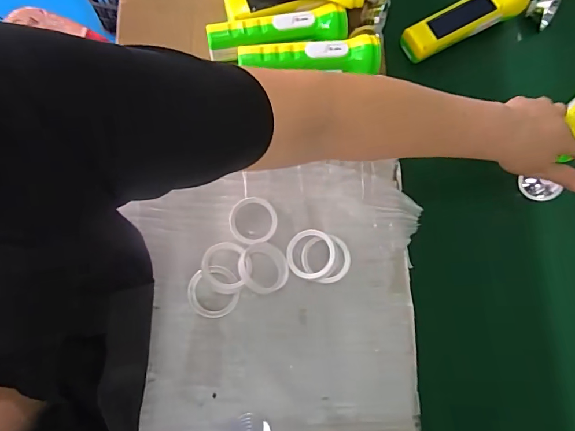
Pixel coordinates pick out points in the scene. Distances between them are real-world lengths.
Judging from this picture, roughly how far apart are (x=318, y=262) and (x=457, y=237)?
0.564m

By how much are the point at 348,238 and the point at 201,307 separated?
0.592 ft

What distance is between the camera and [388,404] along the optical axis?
1.309ft

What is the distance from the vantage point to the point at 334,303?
0.415m

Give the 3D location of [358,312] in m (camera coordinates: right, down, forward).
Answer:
(0.076, 0.106, 0.416)

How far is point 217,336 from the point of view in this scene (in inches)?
15.57

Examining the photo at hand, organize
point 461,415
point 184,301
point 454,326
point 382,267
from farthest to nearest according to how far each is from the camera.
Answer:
point 454,326 > point 461,415 > point 382,267 > point 184,301

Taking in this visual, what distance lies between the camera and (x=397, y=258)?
0.434m

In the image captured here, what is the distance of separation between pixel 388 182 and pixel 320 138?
0.582 ft

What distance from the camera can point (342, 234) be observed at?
433 millimetres

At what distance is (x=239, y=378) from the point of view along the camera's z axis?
390mm

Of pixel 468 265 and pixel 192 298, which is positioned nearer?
pixel 192 298

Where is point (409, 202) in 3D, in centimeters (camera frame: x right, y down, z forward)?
(14.0, -1.5, 44.6)

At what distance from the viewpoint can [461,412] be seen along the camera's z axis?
0.704 metres

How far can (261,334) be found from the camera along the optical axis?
0.404m

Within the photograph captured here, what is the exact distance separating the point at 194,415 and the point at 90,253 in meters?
0.237

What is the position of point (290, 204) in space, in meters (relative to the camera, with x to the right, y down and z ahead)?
(0.002, -0.013, 0.434)

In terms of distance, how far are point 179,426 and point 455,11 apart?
570mm

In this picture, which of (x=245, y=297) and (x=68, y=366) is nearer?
(x=68, y=366)

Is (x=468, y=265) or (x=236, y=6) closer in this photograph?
(x=236, y=6)

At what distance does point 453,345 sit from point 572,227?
315mm

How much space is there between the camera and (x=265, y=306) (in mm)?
409

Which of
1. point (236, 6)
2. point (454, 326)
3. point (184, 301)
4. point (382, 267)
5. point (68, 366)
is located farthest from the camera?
point (454, 326)
